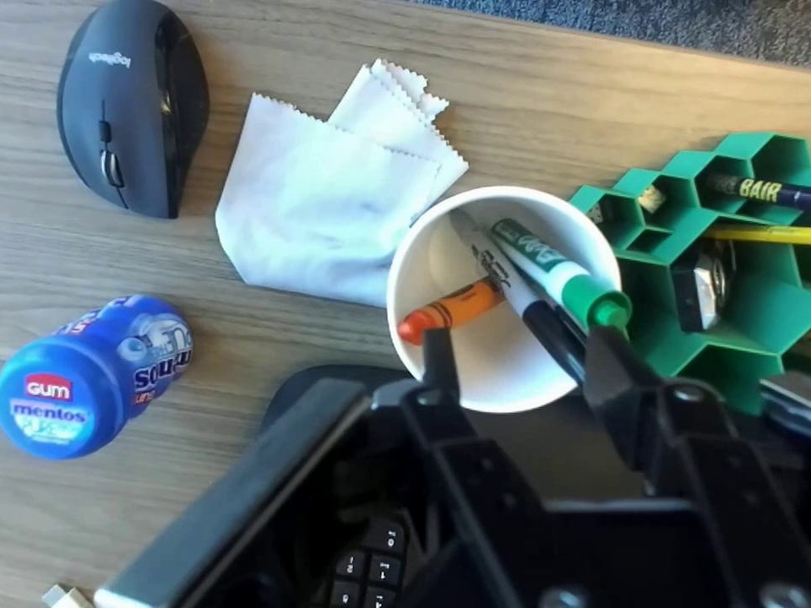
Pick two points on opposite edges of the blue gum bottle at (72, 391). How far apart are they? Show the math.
Physical size ≈ 10.0 cm
Endpoints: (0, 428), (190, 332)
Apparent size = √((190 - 0)² + (428 - 332)²) = 213 px
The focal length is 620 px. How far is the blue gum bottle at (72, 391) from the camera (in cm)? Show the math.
Distance from the camera = focal length · physical size / apparent size = 620 · 10.0 / 213 = 29.1 cm
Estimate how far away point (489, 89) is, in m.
0.321
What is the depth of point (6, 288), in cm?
35.9
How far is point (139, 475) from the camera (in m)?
0.385
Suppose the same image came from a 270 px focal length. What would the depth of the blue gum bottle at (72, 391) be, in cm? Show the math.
Distance from the camera = focal length · physical size / apparent size = 270 · 10.0 / 213 = 12.7 cm
